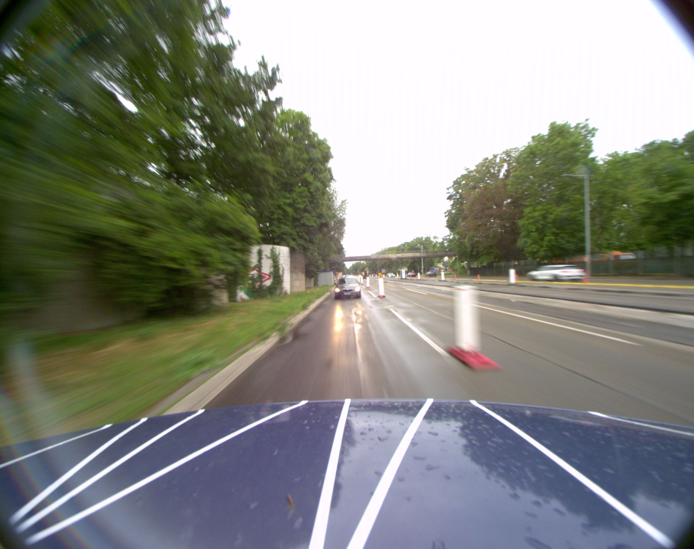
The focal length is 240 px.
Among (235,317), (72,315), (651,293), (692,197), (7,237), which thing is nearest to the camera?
(7,237)

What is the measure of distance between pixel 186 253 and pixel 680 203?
32.6m

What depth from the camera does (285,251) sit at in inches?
813

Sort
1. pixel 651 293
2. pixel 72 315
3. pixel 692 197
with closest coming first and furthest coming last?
pixel 72 315, pixel 651 293, pixel 692 197

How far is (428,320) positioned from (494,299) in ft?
23.0

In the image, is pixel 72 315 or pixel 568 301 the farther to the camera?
pixel 568 301

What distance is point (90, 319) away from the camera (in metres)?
6.81

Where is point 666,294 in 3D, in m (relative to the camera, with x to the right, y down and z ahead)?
(14.67, 0.79, 11.22)

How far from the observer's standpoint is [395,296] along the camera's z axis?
53.8ft

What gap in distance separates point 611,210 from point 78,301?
49.3 m

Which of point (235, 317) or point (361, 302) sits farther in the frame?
point (361, 302)

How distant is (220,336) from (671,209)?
108 feet

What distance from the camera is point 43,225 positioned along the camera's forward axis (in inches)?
83.5

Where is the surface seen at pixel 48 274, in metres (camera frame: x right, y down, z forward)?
(-4.22, -0.04, 3.42)

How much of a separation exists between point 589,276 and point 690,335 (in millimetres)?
17445

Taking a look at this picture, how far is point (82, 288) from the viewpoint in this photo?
664 cm

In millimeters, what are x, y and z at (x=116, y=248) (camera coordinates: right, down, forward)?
(-6172, -766, 6498)

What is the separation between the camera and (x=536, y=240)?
31407mm

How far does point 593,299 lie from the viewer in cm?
1045

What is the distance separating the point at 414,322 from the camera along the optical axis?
8016 millimetres

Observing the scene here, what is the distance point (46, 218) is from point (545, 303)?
47.1ft

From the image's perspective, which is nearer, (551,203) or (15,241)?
(15,241)

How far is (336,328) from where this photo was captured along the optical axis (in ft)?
25.0
